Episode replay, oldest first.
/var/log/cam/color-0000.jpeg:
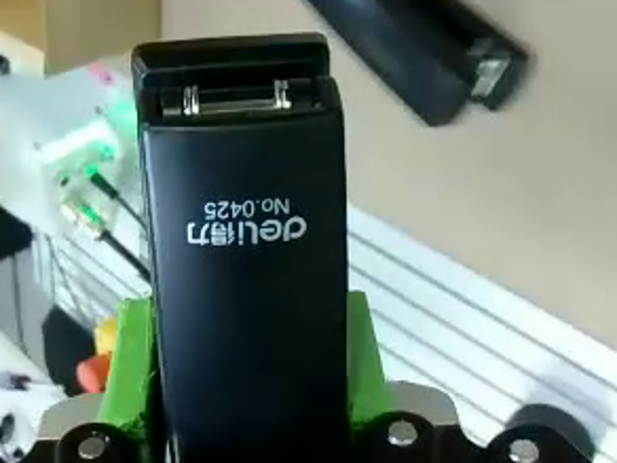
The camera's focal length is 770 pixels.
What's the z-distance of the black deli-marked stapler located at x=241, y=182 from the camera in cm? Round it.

10 centimeters

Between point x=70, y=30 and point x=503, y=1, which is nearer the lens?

point x=503, y=1

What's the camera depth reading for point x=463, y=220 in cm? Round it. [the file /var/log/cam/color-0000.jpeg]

37 centimeters

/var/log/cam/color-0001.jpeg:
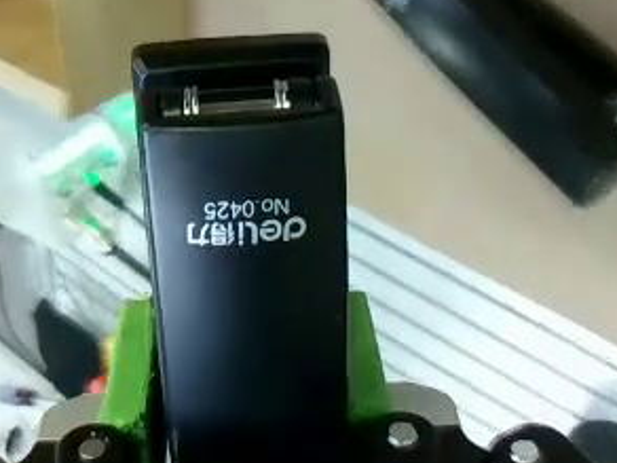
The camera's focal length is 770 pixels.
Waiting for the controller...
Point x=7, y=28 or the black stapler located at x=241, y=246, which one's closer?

the black stapler located at x=241, y=246

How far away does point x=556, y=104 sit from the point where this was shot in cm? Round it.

24 centimeters

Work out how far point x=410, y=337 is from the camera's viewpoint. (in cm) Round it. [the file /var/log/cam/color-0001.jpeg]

61 centimeters

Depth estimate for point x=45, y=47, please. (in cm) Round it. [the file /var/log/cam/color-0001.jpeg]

38 centimeters

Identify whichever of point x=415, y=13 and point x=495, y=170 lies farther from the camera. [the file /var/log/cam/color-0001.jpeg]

point x=495, y=170

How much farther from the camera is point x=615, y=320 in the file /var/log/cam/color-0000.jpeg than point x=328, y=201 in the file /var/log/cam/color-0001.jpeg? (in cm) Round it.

24 centimeters

